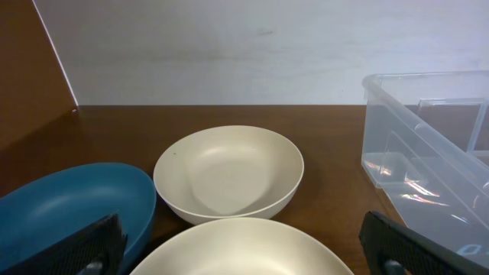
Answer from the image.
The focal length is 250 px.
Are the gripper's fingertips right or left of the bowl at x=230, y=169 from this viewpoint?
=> right
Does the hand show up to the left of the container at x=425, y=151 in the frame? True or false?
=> true
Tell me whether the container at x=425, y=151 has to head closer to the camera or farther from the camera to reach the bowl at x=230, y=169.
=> farther
